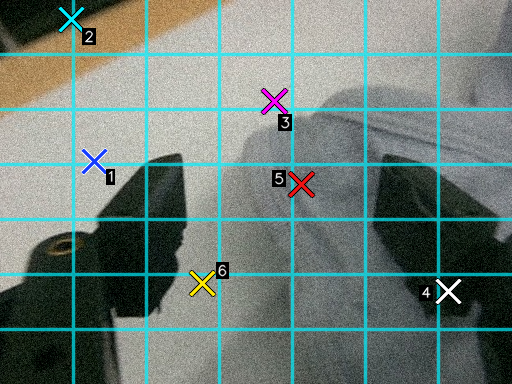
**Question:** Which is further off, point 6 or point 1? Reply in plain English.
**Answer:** Point 1 is deeper.

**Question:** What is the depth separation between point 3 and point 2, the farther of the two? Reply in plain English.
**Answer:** 126.6cm, approximately.

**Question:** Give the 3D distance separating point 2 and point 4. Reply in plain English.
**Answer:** roughly 180.0cm

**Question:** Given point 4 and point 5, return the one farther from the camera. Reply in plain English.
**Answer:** Point 5 is deeper.

